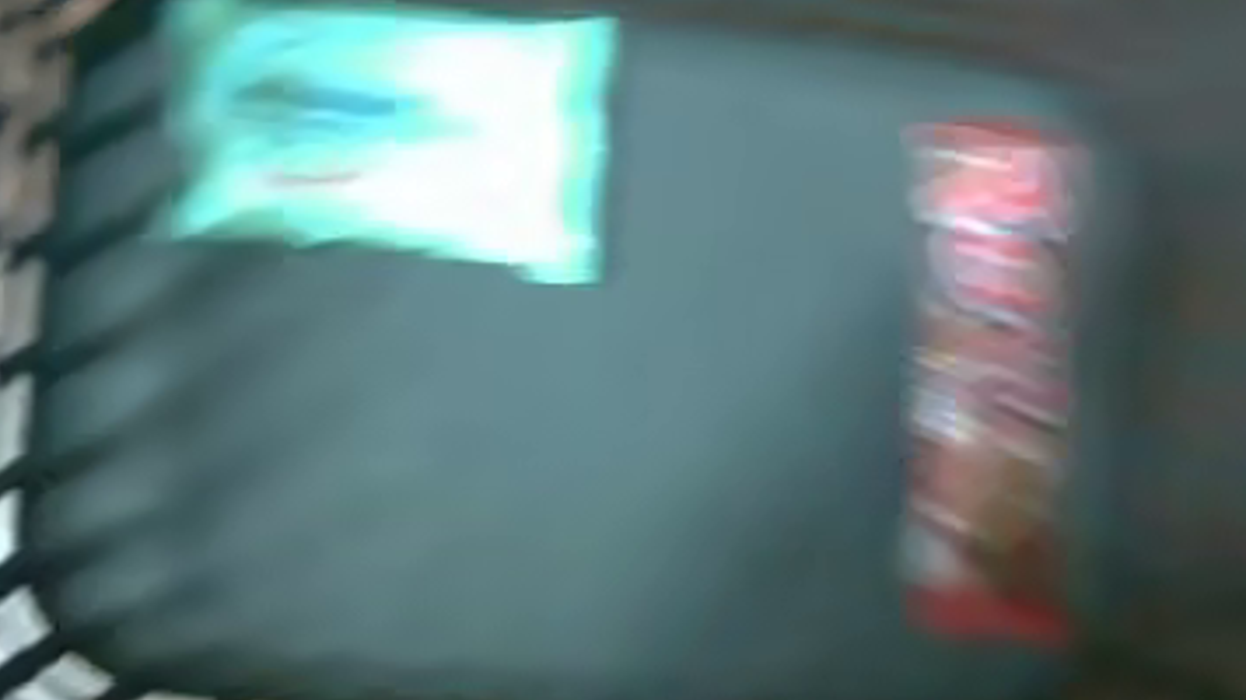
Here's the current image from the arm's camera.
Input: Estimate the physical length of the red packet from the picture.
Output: 0.180 m
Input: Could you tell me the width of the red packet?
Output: 0.056 m
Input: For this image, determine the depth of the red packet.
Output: 0.391 m
